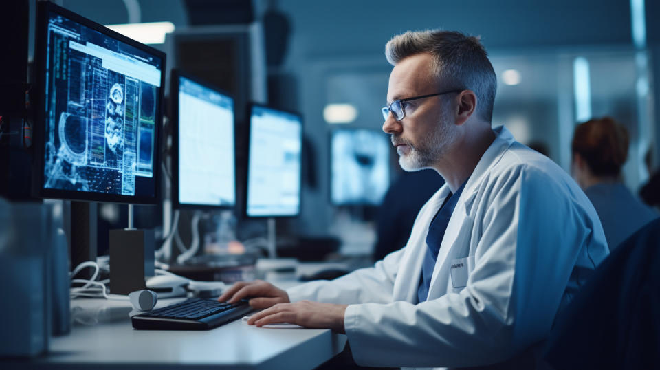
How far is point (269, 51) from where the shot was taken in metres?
5.46

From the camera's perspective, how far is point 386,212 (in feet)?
8.76

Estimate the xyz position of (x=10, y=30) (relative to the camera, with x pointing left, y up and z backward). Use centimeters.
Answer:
(65, 31, -117)

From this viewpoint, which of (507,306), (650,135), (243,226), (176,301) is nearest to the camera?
(507,306)

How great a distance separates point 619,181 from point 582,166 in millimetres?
152

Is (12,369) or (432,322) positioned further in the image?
(432,322)

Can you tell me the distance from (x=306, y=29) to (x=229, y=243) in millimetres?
3833

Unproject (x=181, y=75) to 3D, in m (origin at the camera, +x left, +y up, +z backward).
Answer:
(0.41, 0.30, -1.58)

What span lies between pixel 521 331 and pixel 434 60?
0.72m

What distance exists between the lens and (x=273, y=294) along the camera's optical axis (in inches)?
54.2

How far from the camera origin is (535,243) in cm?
108

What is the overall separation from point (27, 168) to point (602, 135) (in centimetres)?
210

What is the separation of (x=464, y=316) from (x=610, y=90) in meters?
5.32

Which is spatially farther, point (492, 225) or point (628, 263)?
point (492, 225)

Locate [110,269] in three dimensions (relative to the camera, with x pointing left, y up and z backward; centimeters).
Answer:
(51, -20, -134)

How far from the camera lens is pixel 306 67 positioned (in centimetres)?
588

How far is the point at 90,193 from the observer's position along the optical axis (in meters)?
1.13

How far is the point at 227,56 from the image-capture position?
2746mm

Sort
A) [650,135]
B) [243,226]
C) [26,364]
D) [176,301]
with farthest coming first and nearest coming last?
[650,135], [243,226], [176,301], [26,364]

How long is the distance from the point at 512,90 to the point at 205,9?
146 inches

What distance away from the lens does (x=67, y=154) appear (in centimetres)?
106

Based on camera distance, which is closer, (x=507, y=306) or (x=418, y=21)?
(x=507, y=306)

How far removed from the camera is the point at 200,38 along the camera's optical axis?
272 centimetres
